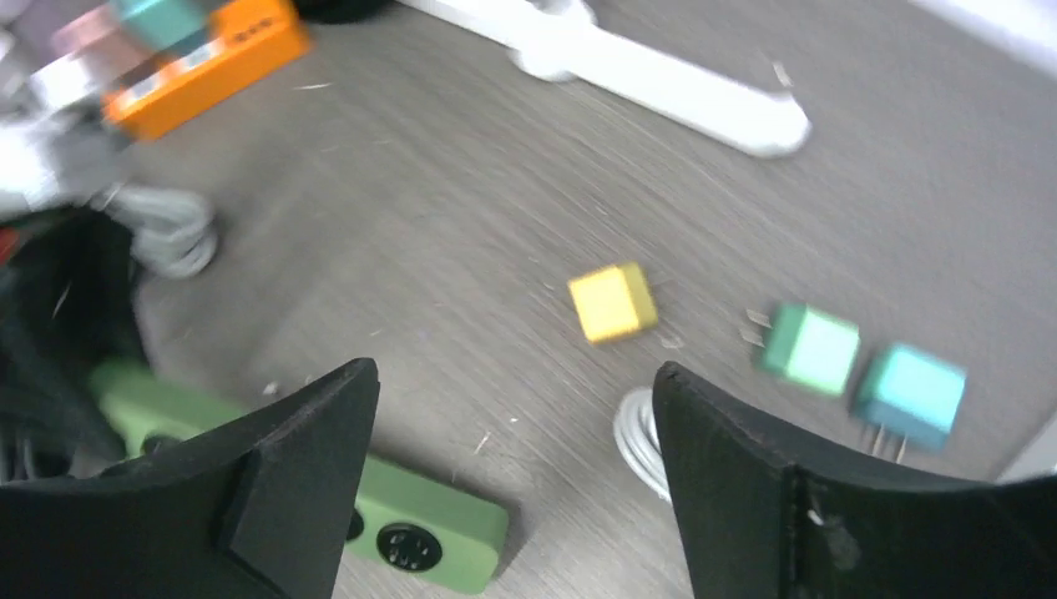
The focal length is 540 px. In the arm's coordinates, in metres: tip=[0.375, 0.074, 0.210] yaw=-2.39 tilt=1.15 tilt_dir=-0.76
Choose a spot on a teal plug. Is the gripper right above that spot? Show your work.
Teal plug: at (911, 394)
Going straight down, the gripper lands at: (553, 419)
Gap right in the picture ~ 0.199 m
Gap up in the picture ~ 0.010 m
Picture right, in the arm's axes = (cos(yaw), sin(yaw)) = (cos(-2.39), sin(-2.39)) = (-0.731, -0.683)
Picture up, in the arm's axes = (-sin(yaw), cos(yaw)) = (0.683, -0.731)
Move = gap right * picture right + gap up * picture up = 0.199 * (-0.731, -0.683) + 0.010 * (0.683, -0.731) = (-0.139, -0.143) m
Goal = tip + move = (0.375, 0.074) + (-0.139, -0.143) = (0.236, -0.069) m
Length of the move = sqrt((-0.139)**2 + (-0.143)**2) = 0.199 m
Lined up (within 0.02 m)? 0.199 >= 0.02, so no
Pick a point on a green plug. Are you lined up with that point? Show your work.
Green plug: at (812, 348)
Going straight down, the gripper lands at: (553, 419)
Gap right in the picture ~ 0.150 m
Gap up in the picture ~ 0.036 m
Picture right, in the arm's axes = (cos(yaw), sin(yaw)) = (cos(-2.39), sin(-2.39)) = (-0.731, -0.683)
Picture up, in the arm's axes = (-sin(yaw), cos(yaw)) = (0.683, -0.731)
Move = gap right * picture right + gap up * picture up = 0.150 * (-0.731, -0.683) + 0.036 * (0.683, -0.731) = (-0.085, -0.129) m
Goal = tip + move = (0.375, 0.074) + (-0.085, -0.129) = (0.290, -0.055) m
Length of the move = sqrt((-0.085)**2 + (-0.129)**2) = 0.154 m
Lined up (within 0.02 m)? 0.154 >= 0.02, so no
